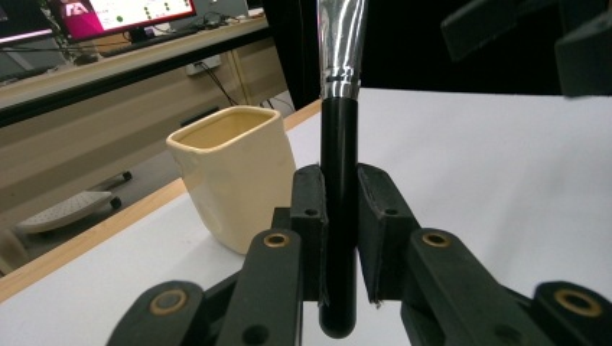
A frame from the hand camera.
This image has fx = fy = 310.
How far is the surface at (423, 117) from me, looking through this camera, in millimeters? -> 452 mm
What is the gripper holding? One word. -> Brush
Which is nearer to the camera, would you say: the surface at (28, 130) or the cup @ (234, 173)? -> the cup @ (234, 173)
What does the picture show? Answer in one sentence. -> A black gripper holds a black-handled brush upright over a white table, with a cream-coloured cup nearby and desks with monitors in the background.
How far from the camera would you say the brush handle @ (339, 159) is, in millimeters? -> 87 mm
